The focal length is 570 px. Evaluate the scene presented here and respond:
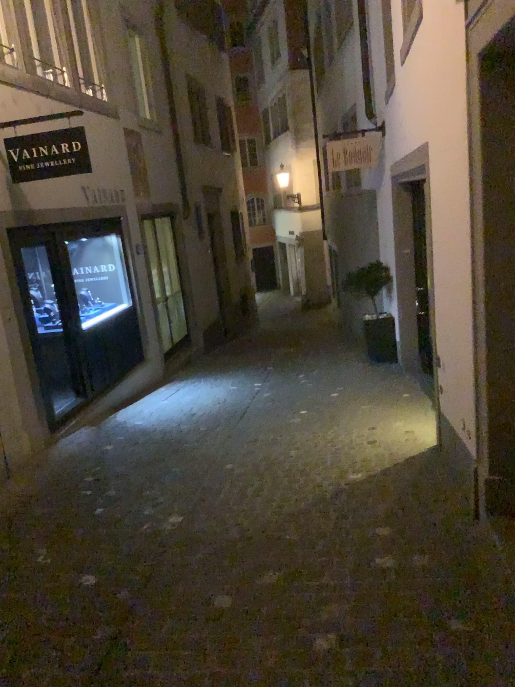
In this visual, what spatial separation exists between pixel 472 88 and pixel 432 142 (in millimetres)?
901

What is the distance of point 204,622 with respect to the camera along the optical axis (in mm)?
2541

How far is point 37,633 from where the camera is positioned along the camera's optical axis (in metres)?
2.54

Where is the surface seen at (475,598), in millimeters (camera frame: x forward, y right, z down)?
(2498, 954, 1145)

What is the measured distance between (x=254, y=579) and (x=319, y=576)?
32 cm

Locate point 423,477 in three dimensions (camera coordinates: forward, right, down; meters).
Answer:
(3.77, 1.10, 0.93)

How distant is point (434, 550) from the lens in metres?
2.91

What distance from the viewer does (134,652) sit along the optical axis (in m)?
2.41

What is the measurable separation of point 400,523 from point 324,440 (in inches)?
60.8

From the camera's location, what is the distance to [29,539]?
3467 millimetres

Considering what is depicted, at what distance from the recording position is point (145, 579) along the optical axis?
2943 millimetres

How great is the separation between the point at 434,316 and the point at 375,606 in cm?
204

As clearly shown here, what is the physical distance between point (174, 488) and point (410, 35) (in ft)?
12.4

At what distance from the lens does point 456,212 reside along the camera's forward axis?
9.82ft

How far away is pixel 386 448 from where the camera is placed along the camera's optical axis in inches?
171

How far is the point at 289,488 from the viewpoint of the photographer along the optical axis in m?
3.93

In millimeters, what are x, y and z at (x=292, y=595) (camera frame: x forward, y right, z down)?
(2650, 167, 1203)

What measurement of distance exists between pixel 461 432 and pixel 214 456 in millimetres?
2173
